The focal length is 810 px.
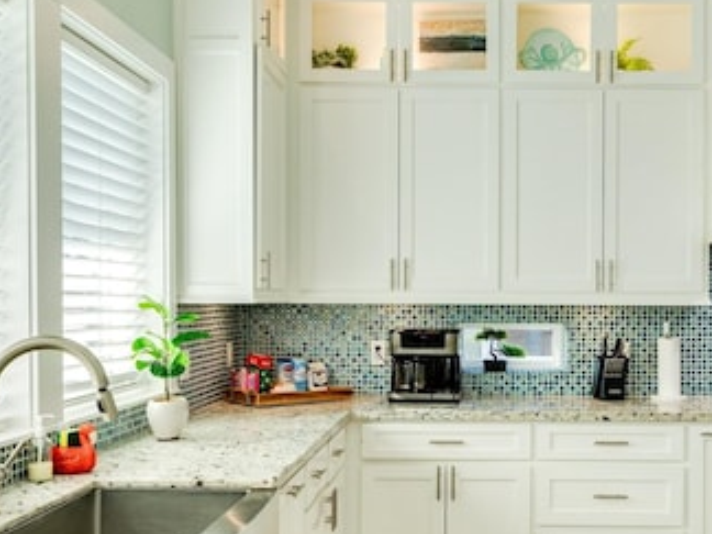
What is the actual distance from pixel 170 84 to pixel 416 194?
3.53 feet

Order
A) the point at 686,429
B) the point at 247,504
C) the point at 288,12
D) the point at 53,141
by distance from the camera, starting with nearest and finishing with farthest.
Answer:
1. the point at 247,504
2. the point at 53,141
3. the point at 686,429
4. the point at 288,12

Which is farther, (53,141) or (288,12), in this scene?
(288,12)

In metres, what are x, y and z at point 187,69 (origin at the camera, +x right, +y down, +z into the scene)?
(-0.62, -0.74, 3.22)

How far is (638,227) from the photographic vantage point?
11.2 ft

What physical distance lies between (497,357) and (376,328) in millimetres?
584

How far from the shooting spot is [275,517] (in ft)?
6.74

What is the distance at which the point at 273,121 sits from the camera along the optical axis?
341cm

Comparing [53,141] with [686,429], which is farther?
[686,429]

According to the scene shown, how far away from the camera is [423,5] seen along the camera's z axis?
142 inches

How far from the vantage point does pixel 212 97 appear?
322 centimetres

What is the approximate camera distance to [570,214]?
3.44 m

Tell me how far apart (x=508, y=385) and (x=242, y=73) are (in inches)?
70.3

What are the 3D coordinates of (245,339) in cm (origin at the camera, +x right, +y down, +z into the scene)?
(-51, 35, 390)

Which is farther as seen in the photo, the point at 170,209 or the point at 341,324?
the point at 341,324

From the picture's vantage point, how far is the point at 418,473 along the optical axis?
10.6 feet

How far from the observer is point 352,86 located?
3601 millimetres

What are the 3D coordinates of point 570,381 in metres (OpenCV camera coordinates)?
(1.01, 0.54, 3.69)

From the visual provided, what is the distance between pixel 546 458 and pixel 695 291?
39.1 inches

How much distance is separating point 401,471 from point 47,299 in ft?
5.18

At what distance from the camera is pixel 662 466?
3104 mm

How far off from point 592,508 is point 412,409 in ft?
2.76

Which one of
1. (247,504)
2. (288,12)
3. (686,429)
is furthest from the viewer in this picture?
(288,12)
